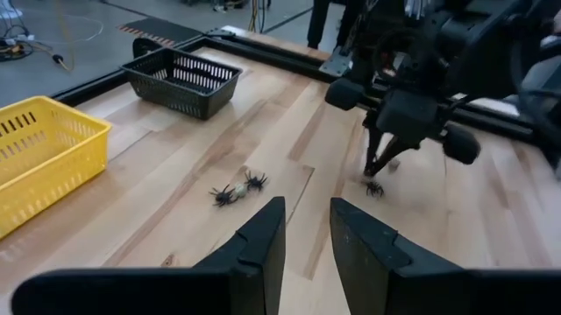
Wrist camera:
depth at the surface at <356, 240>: 77 millimetres
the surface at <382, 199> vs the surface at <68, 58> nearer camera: The surface at <382, 199>
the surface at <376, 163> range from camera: 379 millimetres
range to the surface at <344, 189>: 365 millimetres
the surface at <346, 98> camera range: 347 millimetres
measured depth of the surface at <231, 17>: 3640 millimetres
